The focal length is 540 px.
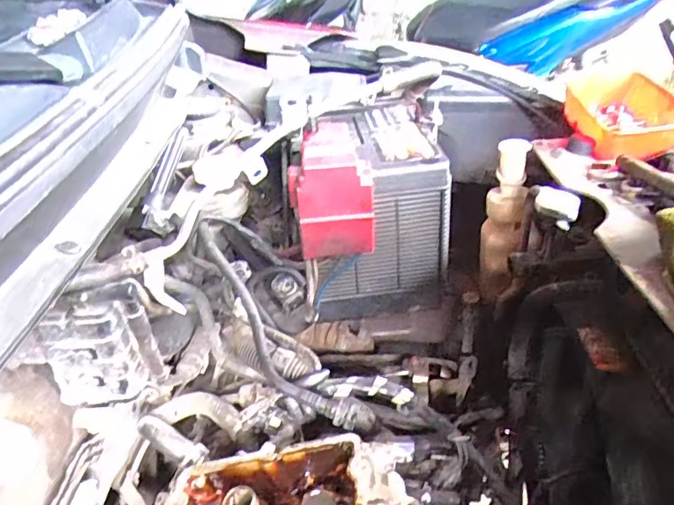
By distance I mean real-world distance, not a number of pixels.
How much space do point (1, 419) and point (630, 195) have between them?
677mm

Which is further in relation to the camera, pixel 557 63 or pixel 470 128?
pixel 557 63

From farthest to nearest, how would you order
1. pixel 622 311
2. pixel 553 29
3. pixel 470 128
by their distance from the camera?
pixel 553 29
pixel 470 128
pixel 622 311

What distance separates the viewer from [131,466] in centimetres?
70.3

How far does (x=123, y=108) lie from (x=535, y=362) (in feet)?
1.704

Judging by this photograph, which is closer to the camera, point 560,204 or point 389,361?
point 560,204

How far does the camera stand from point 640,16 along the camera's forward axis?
201.2cm

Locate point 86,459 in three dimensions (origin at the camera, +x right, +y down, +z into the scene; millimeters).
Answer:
(-269, 222, 564)

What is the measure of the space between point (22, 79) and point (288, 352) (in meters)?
0.335

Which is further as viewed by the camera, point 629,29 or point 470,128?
point 629,29

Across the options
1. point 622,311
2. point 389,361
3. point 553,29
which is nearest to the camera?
point 622,311

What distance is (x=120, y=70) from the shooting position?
0.436 m

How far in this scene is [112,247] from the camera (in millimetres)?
668

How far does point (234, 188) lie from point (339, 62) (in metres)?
0.409

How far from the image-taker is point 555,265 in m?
0.623

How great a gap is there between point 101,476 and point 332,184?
42.2 centimetres

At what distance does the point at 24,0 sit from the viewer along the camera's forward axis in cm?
55.0

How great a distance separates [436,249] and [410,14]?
2273mm

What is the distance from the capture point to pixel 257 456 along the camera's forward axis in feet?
1.557

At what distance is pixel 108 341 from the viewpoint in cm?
48.9

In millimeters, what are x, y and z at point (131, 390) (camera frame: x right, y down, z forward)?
(-204, 138, 527)

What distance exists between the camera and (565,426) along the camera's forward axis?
0.642 metres

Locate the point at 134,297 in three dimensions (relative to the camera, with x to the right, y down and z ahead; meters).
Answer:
(-0.185, 0.041, 0.486)
